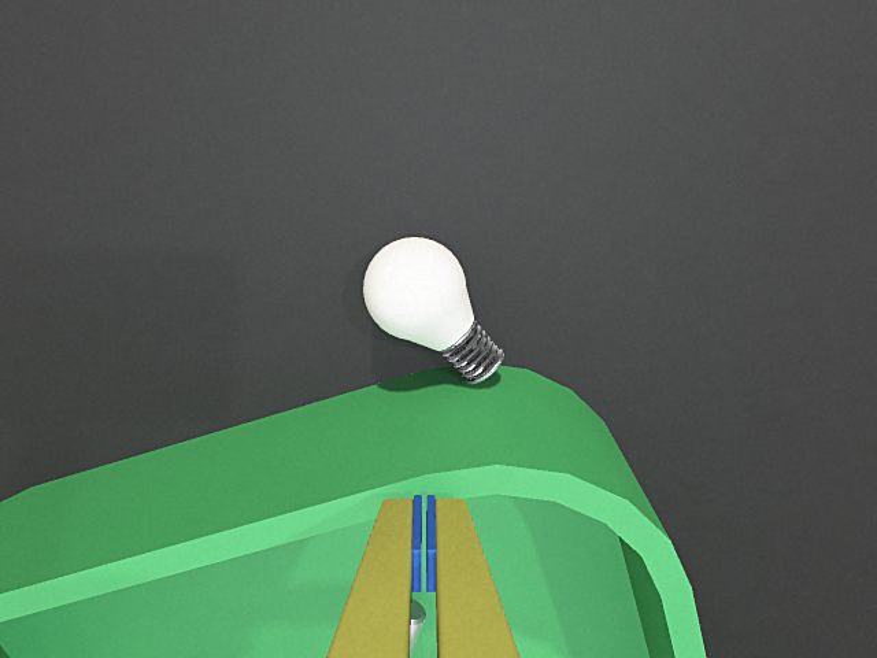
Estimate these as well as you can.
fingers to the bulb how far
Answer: 42 mm
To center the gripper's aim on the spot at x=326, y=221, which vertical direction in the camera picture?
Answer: up
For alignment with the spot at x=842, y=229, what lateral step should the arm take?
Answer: 103 mm right
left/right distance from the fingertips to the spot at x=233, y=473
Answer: 44 mm left
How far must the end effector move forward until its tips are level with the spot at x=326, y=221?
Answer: 48 mm
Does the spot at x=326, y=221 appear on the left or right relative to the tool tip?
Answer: left
